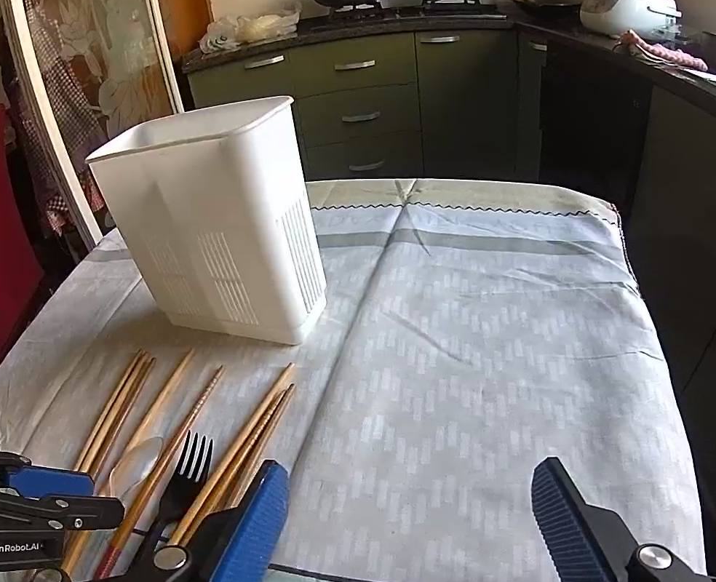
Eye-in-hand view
the table at pixel (481, 331) depth estimate: 294 mm
closer to viewer the surface at (169, 55) vs the surface at (124, 292): the surface at (124, 292)
distance camera to the holder at pixel (219, 236): 258 mm
the utensils at pixel (190, 455) z distance from camera: 247 mm
closer: the surface at (613, 180) or the surface at (273, 133): the surface at (273, 133)
farther item, the surface at (375, 195) vs the surface at (429, 154): the surface at (429, 154)
